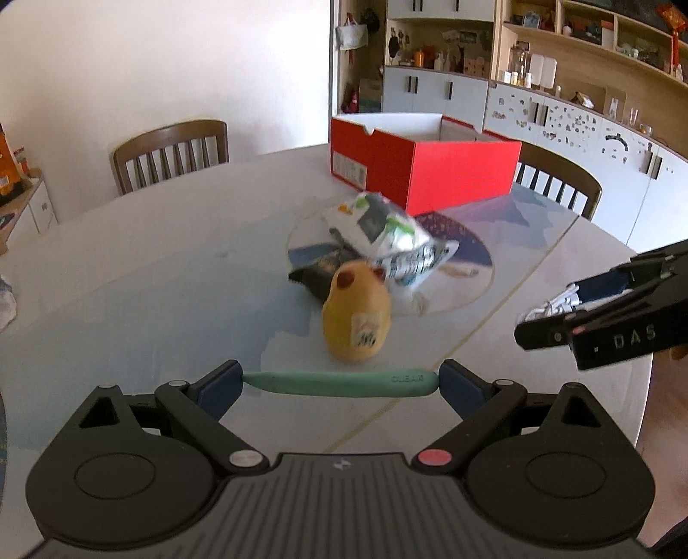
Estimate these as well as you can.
**Question:** What's the distance to the surface at (213, 227) from the camera position? Report lengths in m. Answer in a sentence.
**Answer:** The camera is separated from the surface at (213, 227) by 0.395 m.

**Question:** Give the depth of the surface at (254, 288) relative to the camera. Report lengths in m. Tell me briefly.
**Answer:** The depth at the surface at (254, 288) is 0.303 m.

**Question:** The surface at (181, 534) is how far from the camera? Report lengths in m. Answer in a sentence.
**Answer:** The camera sees the surface at (181, 534) at a depth of 0.036 m.

**Question:** Depth estimate for the surface at (435, 111), please. Report lengths in m. Answer in a sentence.
**Answer:** From where the picture was taken, the surface at (435, 111) is about 2.120 m away.

**Question:** Relative to the camera, is the surface at (514, 282) nearer than the surface at (444, 89)?
**Answer:** Yep.

**Question:** How far from the camera would you say the surface at (459, 99) is? Report lengths in m. Answer in a sentence.
**Answer:** Relative to the camera, the surface at (459, 99) sits at a depth of 1.918 m.

**Question:** Any idea how far the surface at (254, 288) is from the surface at (514, 282)? Report lengths in m. Answer in a sentence.
**Answer:** As the crow flies, the surface at (254, 288) to the surface at (514, 282) is 0.276 m.

